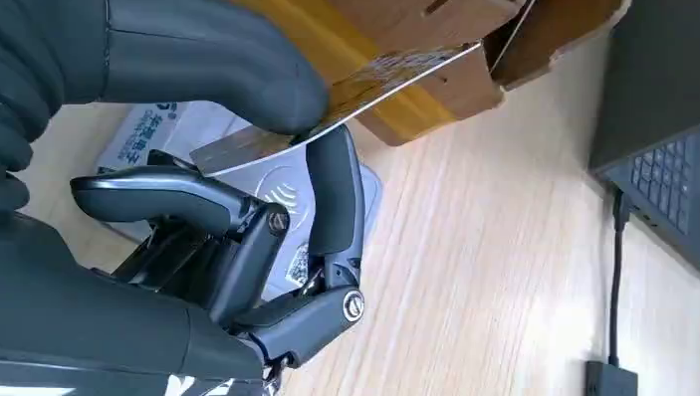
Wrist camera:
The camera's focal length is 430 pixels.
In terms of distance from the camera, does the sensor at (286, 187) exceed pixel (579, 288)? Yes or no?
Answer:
No
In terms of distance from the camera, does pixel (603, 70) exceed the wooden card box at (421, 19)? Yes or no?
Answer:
Yes
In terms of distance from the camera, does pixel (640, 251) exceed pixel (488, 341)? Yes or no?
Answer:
Yes
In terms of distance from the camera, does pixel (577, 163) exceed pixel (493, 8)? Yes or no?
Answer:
Yes
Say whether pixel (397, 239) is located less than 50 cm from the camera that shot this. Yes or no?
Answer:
Yes
